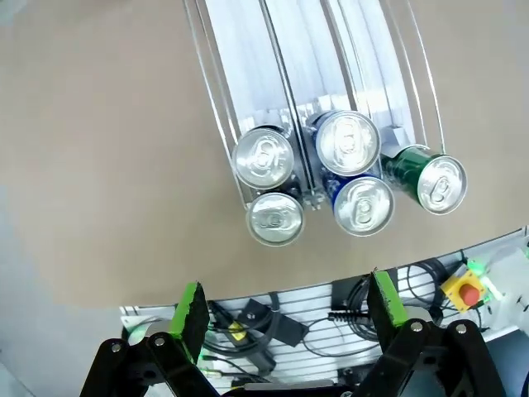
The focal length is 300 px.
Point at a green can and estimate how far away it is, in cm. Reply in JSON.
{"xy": [431, 177], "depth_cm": 22.5}
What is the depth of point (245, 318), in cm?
61.0
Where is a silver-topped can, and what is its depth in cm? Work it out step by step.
Location: (263, 159)
Endpoints: (235, 172), (290, 145)
Span in pixels = √((290 − 235)² + (172 − 145)²) = 61 px
True span ≈ 5.2 cm
Depth = focal length × true span / span in pixels = 300 × 5.2 / 61 = 25.6 cm
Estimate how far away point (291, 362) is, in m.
0.658
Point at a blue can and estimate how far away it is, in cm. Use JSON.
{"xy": [362, 200], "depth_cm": 23.6}
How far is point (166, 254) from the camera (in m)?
0.432
